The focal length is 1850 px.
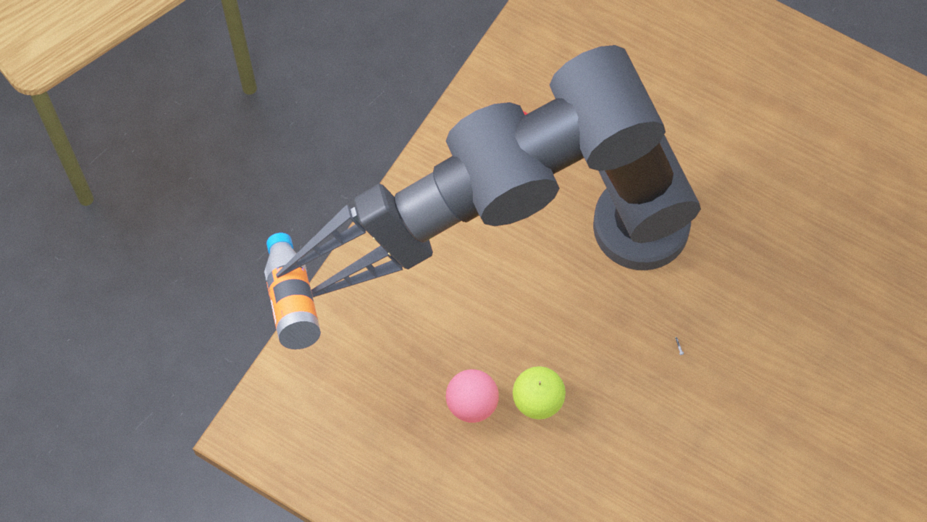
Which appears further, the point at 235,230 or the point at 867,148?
the point at 235,230

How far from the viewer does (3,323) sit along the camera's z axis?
11.143 feet

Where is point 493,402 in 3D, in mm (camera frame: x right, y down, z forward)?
(37, 176, 2311)

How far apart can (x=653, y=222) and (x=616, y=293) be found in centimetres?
14.6

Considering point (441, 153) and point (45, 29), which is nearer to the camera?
point (441, 153)

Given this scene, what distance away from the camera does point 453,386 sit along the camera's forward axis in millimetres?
2311

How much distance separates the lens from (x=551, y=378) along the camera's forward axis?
91.11 inches

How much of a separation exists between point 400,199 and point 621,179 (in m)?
0.280

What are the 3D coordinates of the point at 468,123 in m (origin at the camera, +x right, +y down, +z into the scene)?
(0.005, -0.155, 2.090)

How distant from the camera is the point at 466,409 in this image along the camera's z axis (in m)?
2.302

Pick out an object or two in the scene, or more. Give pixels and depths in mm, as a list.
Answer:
- ball (472,396): 2297 mm

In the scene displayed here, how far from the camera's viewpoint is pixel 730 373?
2.375 m

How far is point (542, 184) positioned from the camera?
207.4 centimetres

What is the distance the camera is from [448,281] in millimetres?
2430

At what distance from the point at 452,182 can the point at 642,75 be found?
0.552 meters

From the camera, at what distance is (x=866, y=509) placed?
2.302 m

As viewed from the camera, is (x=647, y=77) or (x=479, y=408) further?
(x=647, y=77)

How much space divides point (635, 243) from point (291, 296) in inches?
19.88
